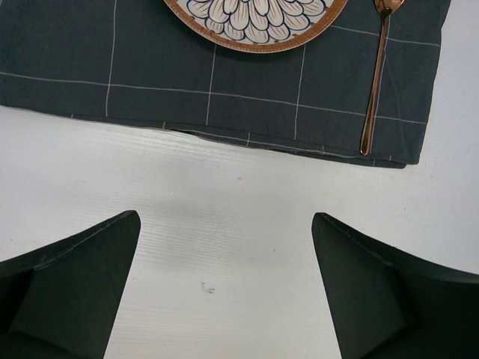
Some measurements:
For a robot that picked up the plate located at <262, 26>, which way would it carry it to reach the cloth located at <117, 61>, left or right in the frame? left
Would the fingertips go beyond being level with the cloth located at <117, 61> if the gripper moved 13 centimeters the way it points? no
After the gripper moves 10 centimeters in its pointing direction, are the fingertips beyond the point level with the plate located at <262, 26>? no
